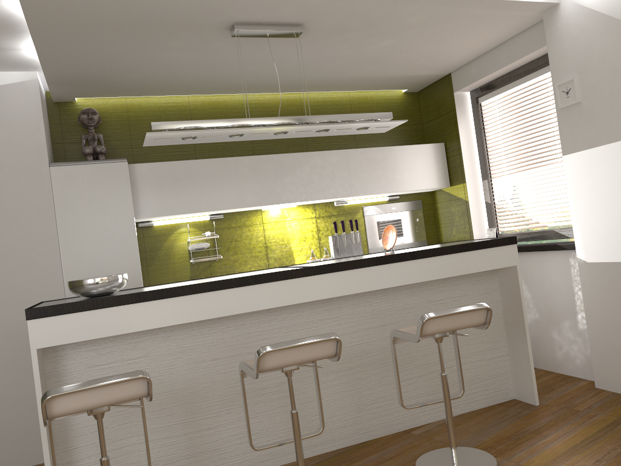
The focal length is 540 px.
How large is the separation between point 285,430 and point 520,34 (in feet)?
11.1

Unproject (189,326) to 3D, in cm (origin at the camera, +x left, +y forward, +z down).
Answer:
(68, 302, 53)

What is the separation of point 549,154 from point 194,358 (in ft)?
10.4

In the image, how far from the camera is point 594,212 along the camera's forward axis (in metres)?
3.61

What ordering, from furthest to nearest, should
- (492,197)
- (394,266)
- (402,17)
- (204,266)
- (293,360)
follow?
(492,197) → (204,266) → (402,17) → (394,266) → (293,360)

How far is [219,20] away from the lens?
3.24m

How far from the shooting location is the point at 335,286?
3.12 meters

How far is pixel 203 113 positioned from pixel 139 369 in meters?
2.57

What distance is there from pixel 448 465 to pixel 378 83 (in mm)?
3426

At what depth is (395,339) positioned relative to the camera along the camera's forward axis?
2990 mm

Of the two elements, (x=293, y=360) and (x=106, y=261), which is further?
(x=106, y=261)

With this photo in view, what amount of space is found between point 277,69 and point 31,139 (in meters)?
1.89

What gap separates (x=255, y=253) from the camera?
15.9 feet

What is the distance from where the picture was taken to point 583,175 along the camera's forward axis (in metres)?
3.65

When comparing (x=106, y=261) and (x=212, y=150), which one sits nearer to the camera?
(x=106, y=261)

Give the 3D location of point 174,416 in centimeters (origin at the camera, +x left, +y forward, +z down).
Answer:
(75, 296, 101)

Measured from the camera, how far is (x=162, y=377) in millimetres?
2952

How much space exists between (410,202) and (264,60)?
2.17 metres

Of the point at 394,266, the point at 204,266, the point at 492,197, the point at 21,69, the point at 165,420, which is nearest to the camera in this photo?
the point at 165,420

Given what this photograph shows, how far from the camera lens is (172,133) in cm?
304

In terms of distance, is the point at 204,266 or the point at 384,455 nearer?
the point at 384,455

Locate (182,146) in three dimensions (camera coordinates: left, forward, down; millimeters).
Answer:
(1109, 4671, -751)

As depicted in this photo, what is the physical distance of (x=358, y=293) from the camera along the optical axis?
339 cm
